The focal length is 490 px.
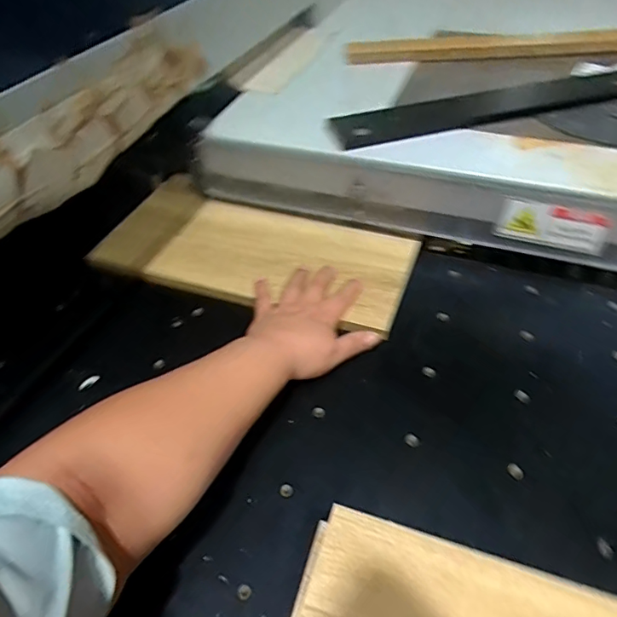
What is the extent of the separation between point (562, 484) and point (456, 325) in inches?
7.00

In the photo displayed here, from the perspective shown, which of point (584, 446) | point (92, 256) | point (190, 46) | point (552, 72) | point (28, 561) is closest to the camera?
point (28, 561)

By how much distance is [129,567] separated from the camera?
29.7 cm

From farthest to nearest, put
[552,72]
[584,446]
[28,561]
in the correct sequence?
[552,72] > [584,446] > [28,561]

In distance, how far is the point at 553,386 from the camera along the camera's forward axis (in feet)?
1.47

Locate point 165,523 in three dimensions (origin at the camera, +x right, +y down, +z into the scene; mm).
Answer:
(-90, 136, 311)

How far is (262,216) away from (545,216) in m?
0.32

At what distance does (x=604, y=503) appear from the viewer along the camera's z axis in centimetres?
37.0

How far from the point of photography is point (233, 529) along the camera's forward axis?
36.9 centimetres

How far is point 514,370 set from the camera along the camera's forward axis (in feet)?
1.52

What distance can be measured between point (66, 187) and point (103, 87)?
99mm

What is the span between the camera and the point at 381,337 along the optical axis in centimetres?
48.6

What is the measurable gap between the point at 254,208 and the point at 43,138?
11.06 inches

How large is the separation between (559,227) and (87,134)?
1.503 feet

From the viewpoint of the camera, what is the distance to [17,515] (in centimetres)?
23.7

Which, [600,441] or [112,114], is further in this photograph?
[112,114]

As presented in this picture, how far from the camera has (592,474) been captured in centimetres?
38.5

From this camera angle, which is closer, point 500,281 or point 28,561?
point 28,561

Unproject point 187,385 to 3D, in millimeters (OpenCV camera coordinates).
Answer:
(-86, 55, 351)

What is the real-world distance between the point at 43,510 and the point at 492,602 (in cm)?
25.3

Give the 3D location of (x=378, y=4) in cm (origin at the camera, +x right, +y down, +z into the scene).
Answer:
(12.5, -54.2, 87.9)

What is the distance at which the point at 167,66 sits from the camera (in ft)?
1.66

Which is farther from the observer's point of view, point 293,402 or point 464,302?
point 464,302
